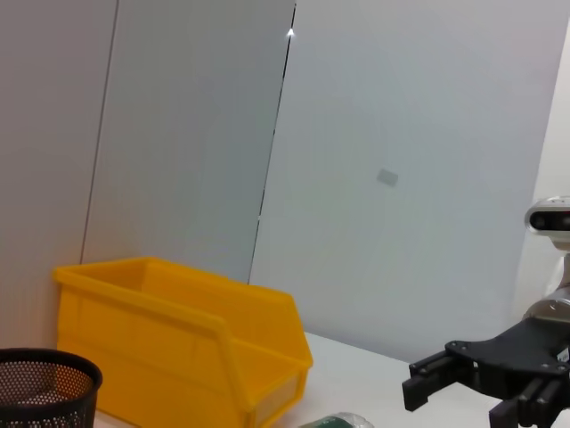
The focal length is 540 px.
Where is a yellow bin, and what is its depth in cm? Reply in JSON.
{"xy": [194, 348], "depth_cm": 43.9}
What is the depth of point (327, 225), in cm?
85.8
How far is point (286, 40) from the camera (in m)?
0.848
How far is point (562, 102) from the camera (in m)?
0.810
